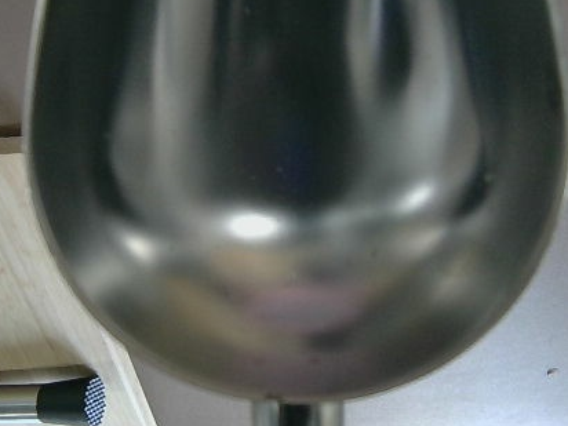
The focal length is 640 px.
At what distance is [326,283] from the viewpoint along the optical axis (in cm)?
10.2

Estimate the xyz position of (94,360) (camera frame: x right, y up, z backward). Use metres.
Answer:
(-0.120, -0.093, -0.393)

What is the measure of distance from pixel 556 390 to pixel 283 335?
392mm

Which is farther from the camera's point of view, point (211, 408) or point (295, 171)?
point (211, 408)

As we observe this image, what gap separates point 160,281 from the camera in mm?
104

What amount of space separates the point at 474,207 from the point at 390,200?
0.055 ft

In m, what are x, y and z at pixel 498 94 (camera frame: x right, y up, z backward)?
(0.041, 0.022, -0.125)

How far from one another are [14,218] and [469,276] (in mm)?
266

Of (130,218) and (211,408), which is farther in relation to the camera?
(211,408)

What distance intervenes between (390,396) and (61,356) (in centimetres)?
22.2

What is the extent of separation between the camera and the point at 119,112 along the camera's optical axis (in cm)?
11.2

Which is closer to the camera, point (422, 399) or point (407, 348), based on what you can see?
point (407, 348)

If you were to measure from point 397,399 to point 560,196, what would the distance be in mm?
290

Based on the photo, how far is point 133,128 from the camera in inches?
4.36

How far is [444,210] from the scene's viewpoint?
0.367 ft

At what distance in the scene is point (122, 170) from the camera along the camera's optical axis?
0.360 ft

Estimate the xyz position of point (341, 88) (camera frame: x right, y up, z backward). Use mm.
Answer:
(10, 22, -114)

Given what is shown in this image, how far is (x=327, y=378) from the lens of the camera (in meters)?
0.096

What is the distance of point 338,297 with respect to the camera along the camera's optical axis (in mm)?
101

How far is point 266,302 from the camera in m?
0.100

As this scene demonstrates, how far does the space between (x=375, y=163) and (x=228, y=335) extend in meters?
0.039
